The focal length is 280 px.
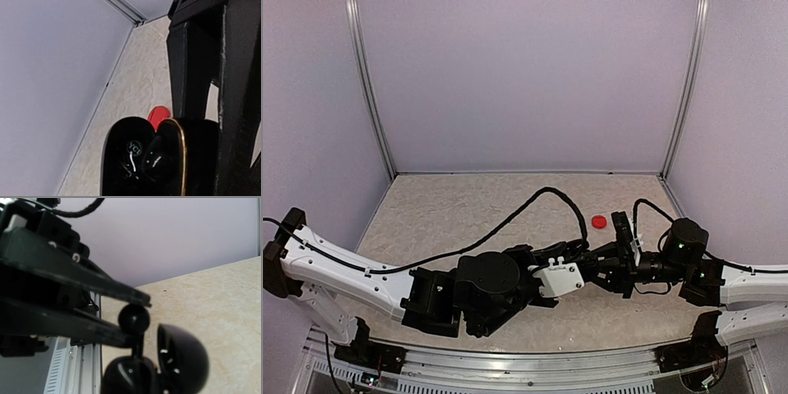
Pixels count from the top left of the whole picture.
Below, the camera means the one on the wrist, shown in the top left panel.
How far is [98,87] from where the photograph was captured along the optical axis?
83.5 centimetres

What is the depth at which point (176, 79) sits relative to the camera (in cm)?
12.5

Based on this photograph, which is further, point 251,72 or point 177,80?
point 177,80

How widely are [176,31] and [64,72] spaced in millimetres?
677

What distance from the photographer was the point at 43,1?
743 mm

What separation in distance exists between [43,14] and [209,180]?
750mm

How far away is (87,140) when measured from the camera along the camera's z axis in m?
0.735

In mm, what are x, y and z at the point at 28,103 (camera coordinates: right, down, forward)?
(-267, 15, 710)

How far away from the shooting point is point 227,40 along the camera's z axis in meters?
0.094

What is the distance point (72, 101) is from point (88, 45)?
0.175 m

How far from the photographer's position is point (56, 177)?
0.745 meters

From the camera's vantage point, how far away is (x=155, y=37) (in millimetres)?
727

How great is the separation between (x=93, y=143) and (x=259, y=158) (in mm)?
625

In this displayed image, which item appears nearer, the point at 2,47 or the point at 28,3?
the point at 2,47

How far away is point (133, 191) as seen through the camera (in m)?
0.107

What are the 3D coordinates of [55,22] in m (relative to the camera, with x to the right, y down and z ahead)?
(-0.213, -0.214, 0.762)
